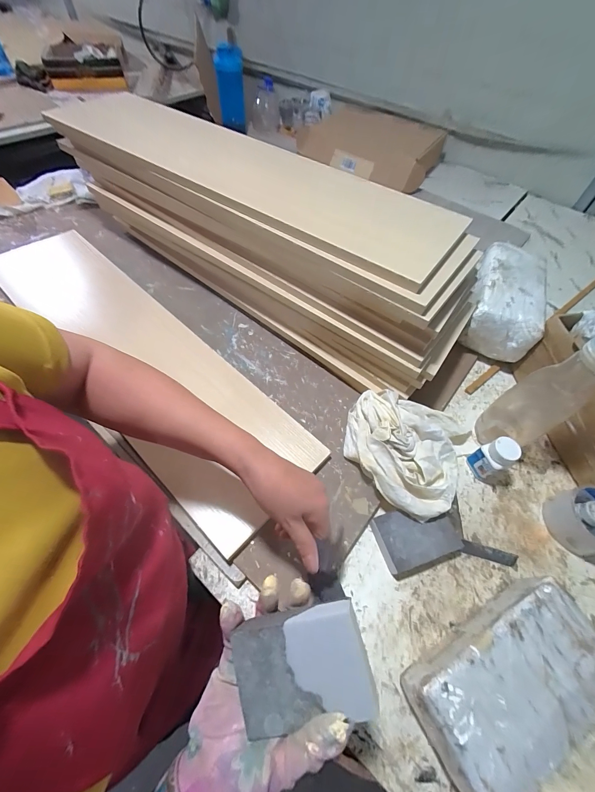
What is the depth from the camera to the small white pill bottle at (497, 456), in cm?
46.0
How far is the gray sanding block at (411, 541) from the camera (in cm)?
41.7
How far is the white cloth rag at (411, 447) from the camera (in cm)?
45.6
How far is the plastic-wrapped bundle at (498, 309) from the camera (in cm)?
61.5
